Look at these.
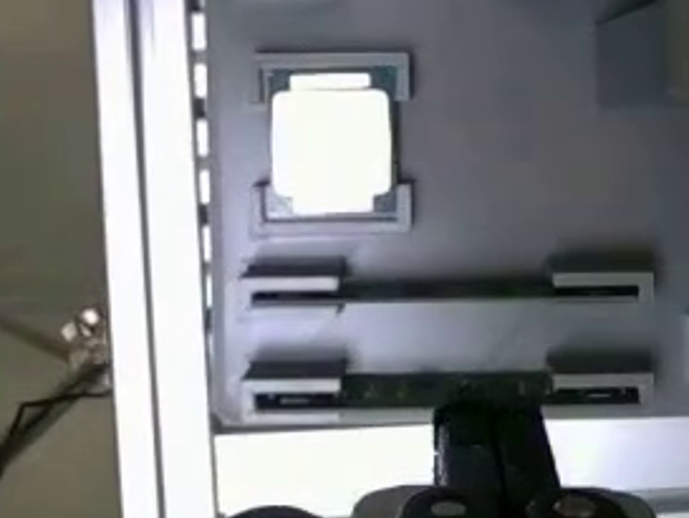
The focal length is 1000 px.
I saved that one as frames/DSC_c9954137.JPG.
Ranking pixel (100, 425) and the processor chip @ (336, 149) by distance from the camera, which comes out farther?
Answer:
pixel (100, 425)
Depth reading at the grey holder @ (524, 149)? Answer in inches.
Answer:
14.1 inches
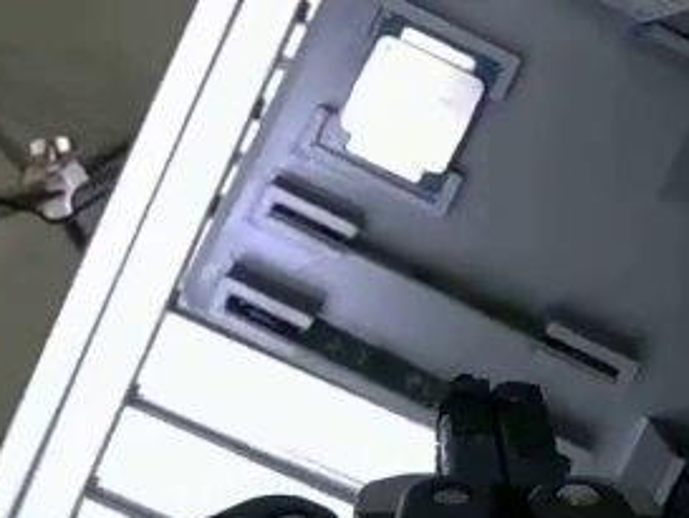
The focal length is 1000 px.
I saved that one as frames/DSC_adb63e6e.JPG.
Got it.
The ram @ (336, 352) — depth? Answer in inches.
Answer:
14.0 inches
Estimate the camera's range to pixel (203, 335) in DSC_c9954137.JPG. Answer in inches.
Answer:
15.1 inches
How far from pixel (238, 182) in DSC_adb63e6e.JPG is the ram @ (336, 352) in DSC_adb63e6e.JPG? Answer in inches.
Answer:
2.8 inches
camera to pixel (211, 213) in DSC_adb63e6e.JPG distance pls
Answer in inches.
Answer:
14.9 inches
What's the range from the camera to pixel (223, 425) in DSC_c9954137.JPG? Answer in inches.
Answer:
15.5 inches
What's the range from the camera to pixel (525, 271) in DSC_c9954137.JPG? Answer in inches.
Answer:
14.4 inches
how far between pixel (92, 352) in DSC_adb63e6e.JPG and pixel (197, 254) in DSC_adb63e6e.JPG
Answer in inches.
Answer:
2.3 inches
